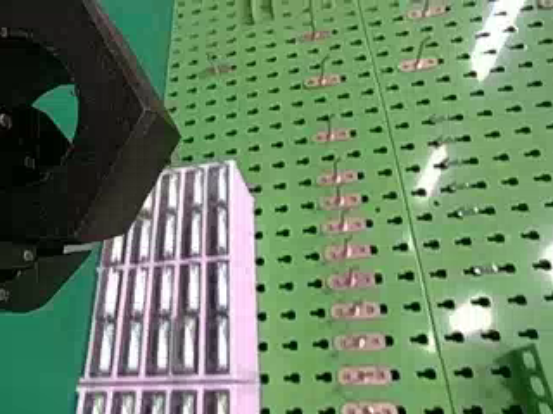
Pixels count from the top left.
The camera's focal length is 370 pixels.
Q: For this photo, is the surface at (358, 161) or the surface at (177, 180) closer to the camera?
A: The surface at (177, 180).
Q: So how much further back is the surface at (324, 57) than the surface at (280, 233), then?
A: 4.6 in.
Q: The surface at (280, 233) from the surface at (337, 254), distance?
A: 4.7 in.
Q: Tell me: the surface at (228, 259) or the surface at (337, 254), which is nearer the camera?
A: The surface at (228, 259).
